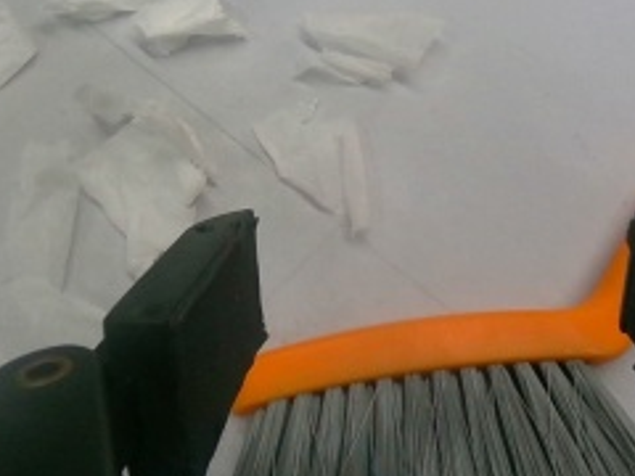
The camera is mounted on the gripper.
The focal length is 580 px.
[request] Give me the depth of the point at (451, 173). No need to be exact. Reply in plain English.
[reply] In this image, the depth of the point at (451, 173) is roughly 21cm.
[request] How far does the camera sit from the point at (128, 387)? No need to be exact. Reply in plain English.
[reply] In camera coordinates, the point at (128, 387) has a depth of 7cm.
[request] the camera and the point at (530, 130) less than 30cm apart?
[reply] Yes.
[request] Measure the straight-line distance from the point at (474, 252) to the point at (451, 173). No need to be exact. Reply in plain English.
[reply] Measured in 3D, the distance from the point at (474, 252) to the point at (451, 173) is 3cm.
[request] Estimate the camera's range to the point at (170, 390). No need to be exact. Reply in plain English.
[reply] Along the camera's viewing axis, the point at (170, 390) is 7cm out.
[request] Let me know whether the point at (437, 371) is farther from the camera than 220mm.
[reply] No.
